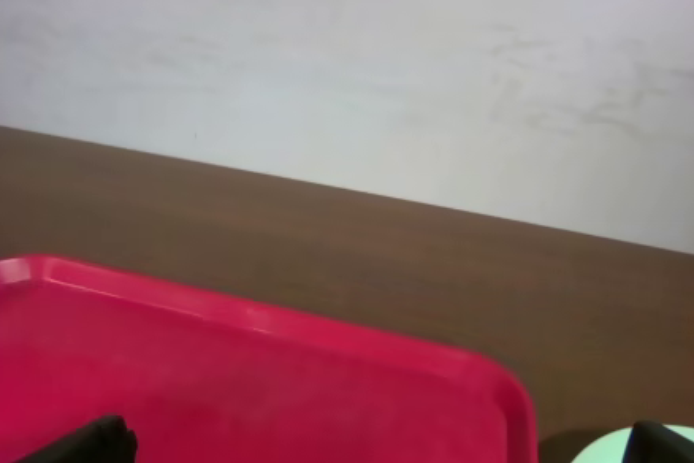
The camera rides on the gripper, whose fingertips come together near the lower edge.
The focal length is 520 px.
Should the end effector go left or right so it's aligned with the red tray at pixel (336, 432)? left
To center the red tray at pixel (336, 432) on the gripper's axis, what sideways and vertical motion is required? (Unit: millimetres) left 24 mm; down 151 mm
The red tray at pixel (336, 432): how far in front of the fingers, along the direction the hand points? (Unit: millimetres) about 162 mm
